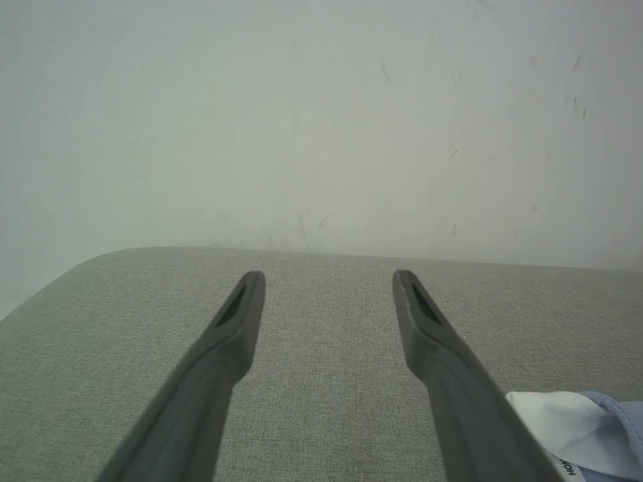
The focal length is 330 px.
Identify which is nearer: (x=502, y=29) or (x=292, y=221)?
(x=502, y=29)

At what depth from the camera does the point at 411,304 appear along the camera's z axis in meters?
0.082

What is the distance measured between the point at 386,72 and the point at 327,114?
4.04 inches

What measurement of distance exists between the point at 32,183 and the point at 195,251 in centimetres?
40.7

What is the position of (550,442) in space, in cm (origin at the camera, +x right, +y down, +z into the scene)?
(13.8, 12.2, 18.9)

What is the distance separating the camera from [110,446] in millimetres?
209

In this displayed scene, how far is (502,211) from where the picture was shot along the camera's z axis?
0.534 m

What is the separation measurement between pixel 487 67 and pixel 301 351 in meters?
0.445

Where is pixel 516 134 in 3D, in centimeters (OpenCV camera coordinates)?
(29.4, -16.0, 47.3)

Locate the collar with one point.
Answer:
(556, 421)

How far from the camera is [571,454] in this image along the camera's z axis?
0.615 feet

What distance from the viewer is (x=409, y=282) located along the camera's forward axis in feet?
0.300

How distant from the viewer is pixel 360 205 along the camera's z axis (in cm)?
55.8

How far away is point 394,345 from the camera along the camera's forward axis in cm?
27.5

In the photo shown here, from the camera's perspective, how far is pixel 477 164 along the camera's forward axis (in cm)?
50.1

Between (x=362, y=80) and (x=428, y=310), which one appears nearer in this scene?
(x=428, y=310)

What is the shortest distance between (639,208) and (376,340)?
0.552 metres

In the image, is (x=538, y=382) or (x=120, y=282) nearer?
(x=538, y=382)
